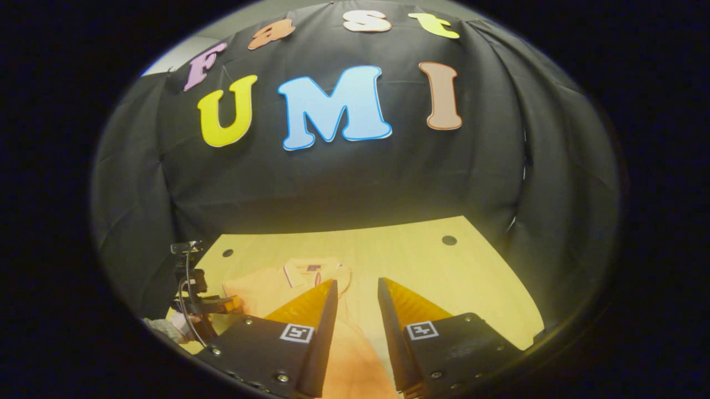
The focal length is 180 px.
What's the camera's distance to the surface at (329, 204) (inches)? Tell me briefly. Close to 25.5 inches.
The surface at (353, 265) is how far from the camera (inches)? Tell me briefly. About 20.0 inches from the camera.
I wonder if the surface at (455, 173) is further away from the camera than the surface at (463, 269). (Y/N) Y
please estimate depth for the surface at (326, 247)
Report lengths in inches. Tell me briefly. I'd say 23.5 inches.
Measure the surface at (341, 206) to the surface at (455, 173), straight line. Report lengths in inches. Tell me briefly. Around 17.8 inches.
Give me the depth of the surface at (303, 272). Report lengths in inches. Tell me briefly. The depth is 18.7 inches.
how far the surface at (326, 247) from the surface at (463, 269)
Report lengths in inches. Tell me briefly. 17.7 inches
